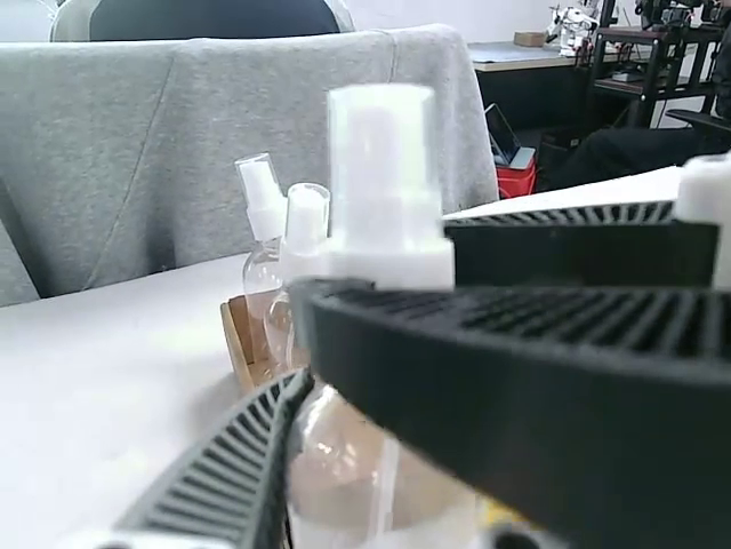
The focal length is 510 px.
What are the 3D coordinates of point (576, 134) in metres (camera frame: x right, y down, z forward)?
(0.818, -0.556, 2.018)

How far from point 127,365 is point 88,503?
11.9cm

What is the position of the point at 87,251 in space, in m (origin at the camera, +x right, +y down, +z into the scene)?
(-0.257, -0.024, 0.476)

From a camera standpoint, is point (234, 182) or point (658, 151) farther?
point (658, 151)

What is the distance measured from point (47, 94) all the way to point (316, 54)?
0.218 m

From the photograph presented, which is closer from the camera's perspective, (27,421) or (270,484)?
(270,484)

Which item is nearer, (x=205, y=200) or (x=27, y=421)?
(x=27, y=421)

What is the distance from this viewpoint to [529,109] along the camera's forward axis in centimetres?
204.7

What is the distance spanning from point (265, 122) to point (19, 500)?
33.7cm

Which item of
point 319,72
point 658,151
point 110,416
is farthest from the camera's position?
point 658,151

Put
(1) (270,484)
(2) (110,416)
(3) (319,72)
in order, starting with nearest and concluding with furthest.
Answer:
1. (1) (270,484)
2. (2) (110,416)
3. (3) (319,72)

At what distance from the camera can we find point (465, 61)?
20.88 inches

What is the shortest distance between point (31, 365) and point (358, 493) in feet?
1.238

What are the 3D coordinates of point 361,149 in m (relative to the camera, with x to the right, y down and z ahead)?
(-0.001, -0.024, 0.096)

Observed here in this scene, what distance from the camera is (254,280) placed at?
299mm

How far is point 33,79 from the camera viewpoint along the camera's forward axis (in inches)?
15.53

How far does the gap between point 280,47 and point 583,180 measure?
1312mm

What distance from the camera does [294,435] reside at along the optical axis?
0.103 m

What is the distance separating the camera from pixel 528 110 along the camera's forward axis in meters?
2.047

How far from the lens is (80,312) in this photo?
1.441 ft

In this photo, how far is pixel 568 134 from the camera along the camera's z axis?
6.620ft

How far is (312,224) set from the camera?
9.71 inches

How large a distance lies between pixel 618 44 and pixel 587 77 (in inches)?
6.11
